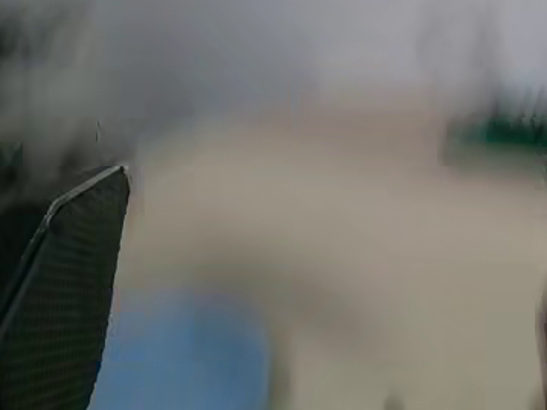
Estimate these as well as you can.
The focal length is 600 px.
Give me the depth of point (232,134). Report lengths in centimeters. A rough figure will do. It's 77 centimeters away.
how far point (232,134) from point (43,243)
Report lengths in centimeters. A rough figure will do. The distance is about 71 centimeters.
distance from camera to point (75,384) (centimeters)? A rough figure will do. It's about 8 centimeters away.
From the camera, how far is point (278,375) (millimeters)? The depth is 370 millimeters.
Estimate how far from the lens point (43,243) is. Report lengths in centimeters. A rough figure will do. It's 7 centimeters away.
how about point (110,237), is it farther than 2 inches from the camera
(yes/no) yes
